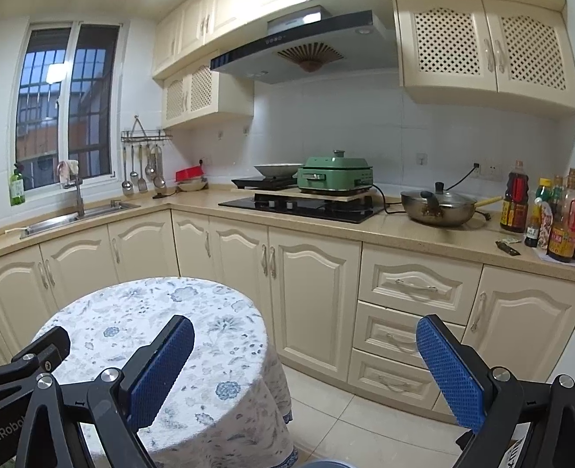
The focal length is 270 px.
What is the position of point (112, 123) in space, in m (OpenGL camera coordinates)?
(-1.340, 0.838, -1.619)

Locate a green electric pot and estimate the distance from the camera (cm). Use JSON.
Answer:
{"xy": [335, 174], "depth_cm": 97.9}

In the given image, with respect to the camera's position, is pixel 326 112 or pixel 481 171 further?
pixel 326 112

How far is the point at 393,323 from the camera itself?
2.807 ft

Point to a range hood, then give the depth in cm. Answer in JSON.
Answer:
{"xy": [301, 44], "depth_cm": 97.2}

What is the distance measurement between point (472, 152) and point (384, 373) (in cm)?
105.2

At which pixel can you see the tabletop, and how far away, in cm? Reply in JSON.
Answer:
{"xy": [156, 323], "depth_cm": 50.9}

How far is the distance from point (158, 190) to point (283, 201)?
4.085ft

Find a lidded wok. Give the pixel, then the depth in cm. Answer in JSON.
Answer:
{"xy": [438, 207], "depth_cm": 81.4}

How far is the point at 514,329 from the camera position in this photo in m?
0.58

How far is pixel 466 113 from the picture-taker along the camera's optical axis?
968mm

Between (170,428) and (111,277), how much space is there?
1318 mm

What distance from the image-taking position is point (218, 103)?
148.4 centimetres

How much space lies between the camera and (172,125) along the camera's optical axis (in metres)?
1.85

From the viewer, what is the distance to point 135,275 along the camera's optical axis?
141.0 cm

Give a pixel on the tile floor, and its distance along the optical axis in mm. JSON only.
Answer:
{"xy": [365, 428], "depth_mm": 871}

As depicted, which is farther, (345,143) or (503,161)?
(345,143)

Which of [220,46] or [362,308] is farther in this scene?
[220,46]

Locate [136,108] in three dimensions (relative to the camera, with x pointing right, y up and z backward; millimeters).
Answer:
(-1196, 982, -1715)

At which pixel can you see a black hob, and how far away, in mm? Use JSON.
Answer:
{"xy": [301, 207], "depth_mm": 1208}

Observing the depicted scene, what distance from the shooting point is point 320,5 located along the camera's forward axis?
2.914 ft

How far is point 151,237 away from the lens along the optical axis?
147.5cm

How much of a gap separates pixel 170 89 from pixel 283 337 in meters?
1.95
